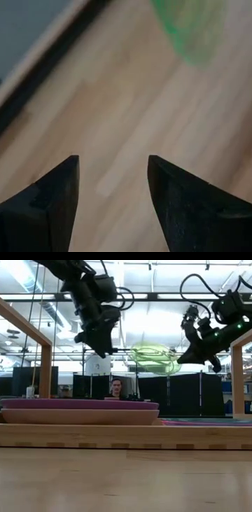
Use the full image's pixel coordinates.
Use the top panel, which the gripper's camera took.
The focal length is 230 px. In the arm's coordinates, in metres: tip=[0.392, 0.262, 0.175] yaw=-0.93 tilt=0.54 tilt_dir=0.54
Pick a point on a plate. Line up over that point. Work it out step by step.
Plate: pixel (189, 28)
Spot straight below the gripper: (97, 169)
Offset right in the picture ≈ 0.134 m
Offset up in the picture ≈ 0.198 m
Picture right, in the arm's axes = (cos(yaw), sin(yaw)) = (cos(-0.93), sin(-0.93)) = (0.598, -0.802)
Picture up, in the arm's axes = (-sin(yaw), cos(yaw)) = (0.802, 0.598)
Move = offset right · picture right + offset up · picture up = 0.134 · (0.598, -0.802) + 0.198 · (0.802, 0.598) = (0.239, 0.011) m
Goal = tip + move = (0.392, 0.262) + (0.239, 0.011) = (0.631, 0.273) m
Length of the move = √(0.239² + 0.011²) = 0.239 m
Lined up already (within 0.02 m)? 0.239 ≥ 0.02, so no
